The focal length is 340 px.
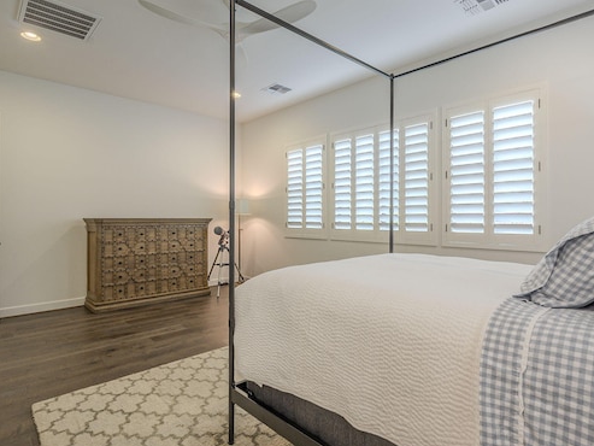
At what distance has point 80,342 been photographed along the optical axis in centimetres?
311

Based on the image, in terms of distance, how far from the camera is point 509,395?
3.03ft

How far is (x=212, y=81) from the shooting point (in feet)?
13.5

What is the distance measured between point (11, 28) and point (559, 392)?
14.0ft

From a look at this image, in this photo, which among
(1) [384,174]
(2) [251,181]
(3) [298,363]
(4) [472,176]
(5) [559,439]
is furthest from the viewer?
(2) [251,181]

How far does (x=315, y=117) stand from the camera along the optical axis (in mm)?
4730

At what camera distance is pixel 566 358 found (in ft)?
2.88

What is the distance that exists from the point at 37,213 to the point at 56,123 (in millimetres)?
1134

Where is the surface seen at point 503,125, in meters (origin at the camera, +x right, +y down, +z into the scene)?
(1.77, -0.84, 3.00)

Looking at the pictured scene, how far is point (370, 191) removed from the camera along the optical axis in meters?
3.97

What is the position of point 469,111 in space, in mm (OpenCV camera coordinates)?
(1573, -1023, 3184)

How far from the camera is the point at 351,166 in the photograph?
420 centimetres

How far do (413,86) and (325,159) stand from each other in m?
1.37

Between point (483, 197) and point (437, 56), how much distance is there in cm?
150

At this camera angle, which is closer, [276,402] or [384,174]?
[276,402]

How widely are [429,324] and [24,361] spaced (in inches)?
124

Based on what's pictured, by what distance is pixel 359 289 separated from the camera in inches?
54.1

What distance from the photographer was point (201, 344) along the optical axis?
123 inches

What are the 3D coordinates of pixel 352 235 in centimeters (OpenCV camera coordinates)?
(67, 15, 421)

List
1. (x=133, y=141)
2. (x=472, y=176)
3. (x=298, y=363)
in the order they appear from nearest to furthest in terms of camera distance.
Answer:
(x=298, y=363) < (x=472, y=176) < (x=133, y=141)

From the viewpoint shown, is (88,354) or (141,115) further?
(141,115)

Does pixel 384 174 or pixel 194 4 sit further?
pixel 384 174

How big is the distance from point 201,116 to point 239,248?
232 cm
